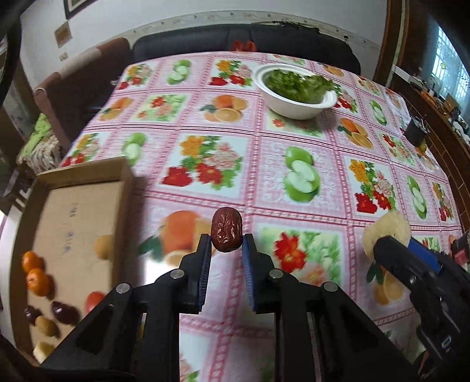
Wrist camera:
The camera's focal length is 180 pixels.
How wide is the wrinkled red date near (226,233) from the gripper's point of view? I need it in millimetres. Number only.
22
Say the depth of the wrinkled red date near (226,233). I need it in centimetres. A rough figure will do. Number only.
12
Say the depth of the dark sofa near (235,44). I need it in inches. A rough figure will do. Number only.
37
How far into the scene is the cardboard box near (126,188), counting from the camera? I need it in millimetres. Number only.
180
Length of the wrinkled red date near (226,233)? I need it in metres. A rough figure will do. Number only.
0.03
